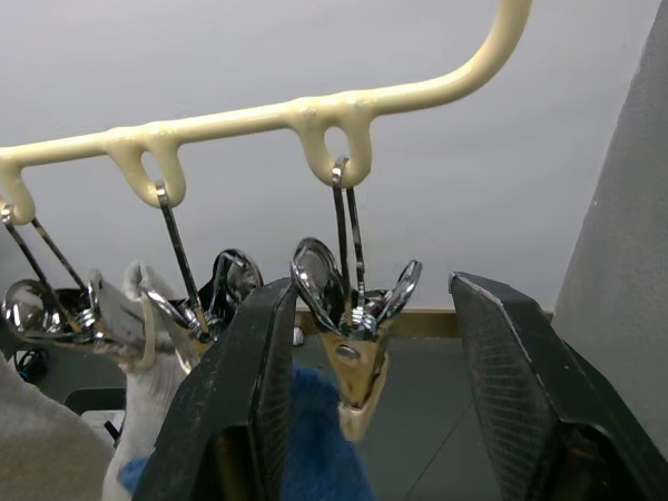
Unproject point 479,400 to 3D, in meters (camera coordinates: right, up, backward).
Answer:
(0.031, -0.032, -0.092)

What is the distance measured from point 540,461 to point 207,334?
0.108 meters

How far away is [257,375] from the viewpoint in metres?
0.069

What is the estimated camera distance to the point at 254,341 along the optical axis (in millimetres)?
75

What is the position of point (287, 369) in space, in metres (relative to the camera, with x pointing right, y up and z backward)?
(-0.009, -0.023, -0.083)

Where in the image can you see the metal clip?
(355, 349)

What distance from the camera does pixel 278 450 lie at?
75mm

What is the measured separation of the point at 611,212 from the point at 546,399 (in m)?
0.874

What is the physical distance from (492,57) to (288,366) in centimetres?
9.2

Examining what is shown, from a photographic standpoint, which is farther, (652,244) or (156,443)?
(652,244)

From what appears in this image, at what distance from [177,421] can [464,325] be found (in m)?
0.066

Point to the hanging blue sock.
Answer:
(314, 450)

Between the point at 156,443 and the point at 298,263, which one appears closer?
the point at 156,443

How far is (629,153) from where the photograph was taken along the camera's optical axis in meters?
0.724

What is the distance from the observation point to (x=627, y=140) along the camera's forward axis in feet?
2.370

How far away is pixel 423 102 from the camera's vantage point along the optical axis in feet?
0.409

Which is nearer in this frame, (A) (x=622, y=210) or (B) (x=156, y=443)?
(B) (x=156, y=443)

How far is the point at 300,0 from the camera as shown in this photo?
69.0 centimetres

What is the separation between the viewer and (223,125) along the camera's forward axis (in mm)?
132
